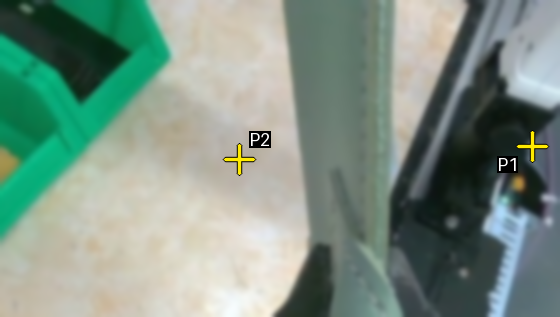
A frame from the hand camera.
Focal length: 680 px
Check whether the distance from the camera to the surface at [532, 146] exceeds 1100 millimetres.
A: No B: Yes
A: No
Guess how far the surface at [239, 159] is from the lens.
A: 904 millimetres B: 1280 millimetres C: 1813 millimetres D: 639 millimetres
D: 639 millimetres
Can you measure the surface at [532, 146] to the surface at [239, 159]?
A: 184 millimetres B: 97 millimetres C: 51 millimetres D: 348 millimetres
D: 348 millimetres
